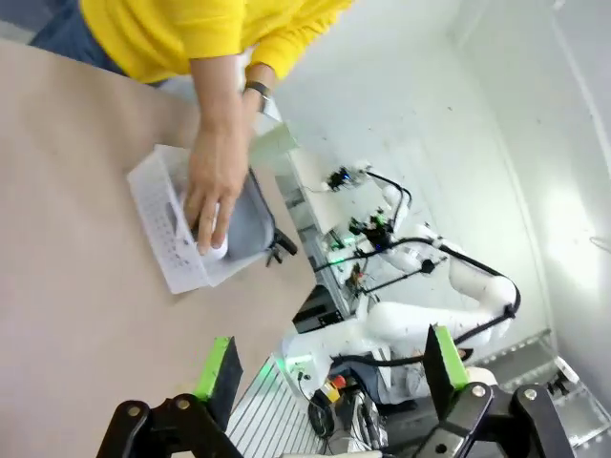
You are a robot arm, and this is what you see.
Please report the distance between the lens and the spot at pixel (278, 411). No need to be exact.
About 3 ft.
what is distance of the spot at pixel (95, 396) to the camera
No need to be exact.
About 1 ft.
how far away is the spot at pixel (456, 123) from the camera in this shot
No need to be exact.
Its depth is about 10 ft.
